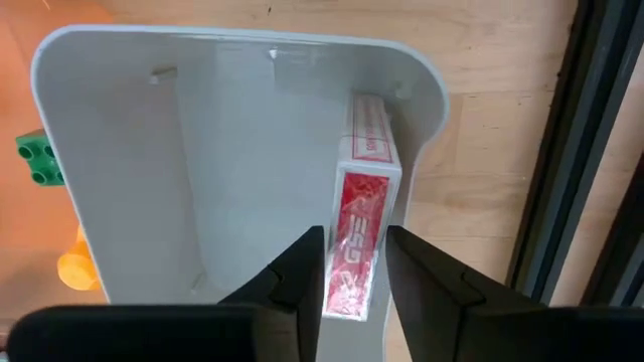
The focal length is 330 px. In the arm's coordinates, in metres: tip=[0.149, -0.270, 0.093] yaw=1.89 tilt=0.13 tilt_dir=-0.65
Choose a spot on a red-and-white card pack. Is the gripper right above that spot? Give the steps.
Red-and-white card pack: at (359, 230)
Spot straight below the gripper: (354, 237)
Offset right in the image ~ 0.002 m
Offset up in the image ~ 0.006 m
Image right, in the arm's axes = (cos(yaw), sin(yaw)) = (cos(1.89), sin(1.89)) = (-0.314, 0.949)
Image up, in the arm's axes = (-sin(yaw), cos(yaw)) = (-0.949, -0.314)
Move = offset right * image right + offset up * image up = 0.002 * (-0.314, 0.949) + 0.006 * (-0.949, -0.314) = (-0.006, 0.000) m
Target = tip + move = (0.149, -0.270) + (-0.006, 0.000) = (0.143, -0.270) m
Distance to move = sqrt((-0.006)**2 + 0.000**2) = 0.006 m
Lined up (within 0.02 m)? 0.006 < 0.02, so yes
